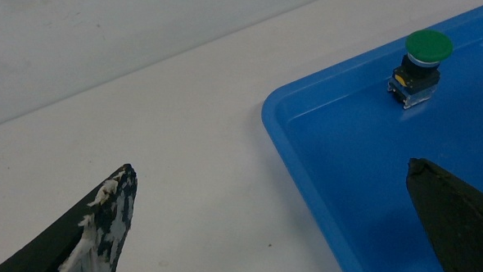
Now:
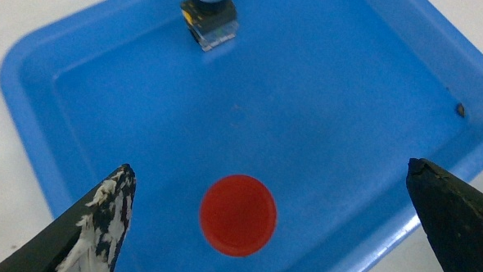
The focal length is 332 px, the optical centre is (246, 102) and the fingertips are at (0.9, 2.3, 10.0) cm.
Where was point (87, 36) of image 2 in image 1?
[313, 93]
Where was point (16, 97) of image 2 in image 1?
[275, 130]
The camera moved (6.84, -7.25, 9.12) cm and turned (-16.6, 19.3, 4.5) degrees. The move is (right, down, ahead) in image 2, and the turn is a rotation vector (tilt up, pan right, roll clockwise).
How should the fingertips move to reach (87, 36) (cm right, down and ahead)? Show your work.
Match in image 1: (313, 93)
Lens distortion: small
With the camera's turn undone = (313, 93) rotated by (16.6, -19.3, -4.5) degrees = (195, -8)
Disparity in x = 195 - 87 = 108 px
Pixels from centre = 195 - 246 = -51 px
Depth = (focal length * move right - pixels from centre * move ahead) / disparity = (332 * 6.84 - (-51) * 9.12) / 108 = (2270.88 - (-465.12)) / 108 = 2736 / 108 = 25.3 cm
Right of the camera = (x - centre x) * depth / focal length = (87 - 246) * 25.3 / 332 = -12.1 cm
Down from the camera = (y - centre y) * depth / focal length = (36 - 102) * 25.3 / 332 = -5.0 cm
From the fingertips = (right, down, depth) - fingertips = (-12.1, -5.0, 25.3) - (0.9, 2.3, 10.0) = (-13.0, -7.3, 15.3) cm
Between the fingers? no
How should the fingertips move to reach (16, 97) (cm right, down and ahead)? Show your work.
Match in image 1: (275, 130)
Lens distortion: small
With the camera's turn undone = (275, 130) rotated by (16.6, -19.3, -4.5) degrees = (158, 33)
Disparity in x = 158 - 16 = 142 px
Pixels from centre = 158 - 246 = -88 px
Depth = (focal length * move right - pixels from centre * move ahead) / disparity = (332 * 6.84 - (-88) * 9.12) / 142 = (2270.88 - (-802.56)) / 142 = 3073.44 / 142 = 21.6 cm
Right of the camera = (x - centre x) * depth / focal length = (16 - 246) * 21.6 / 332 = -15.0 cm
Down from the camera = (y - centre y) * depth / focal length = (97 - 102) * 21.6 / 332 = -0.3 cm
From the fingertips = (right, down, depth) - fingertips = (-15.0, -0.3, 21.6) - (0.9, 2.3, 10.0) = (-15.9, -2.6, 11.6) cm
Between the fingers? no
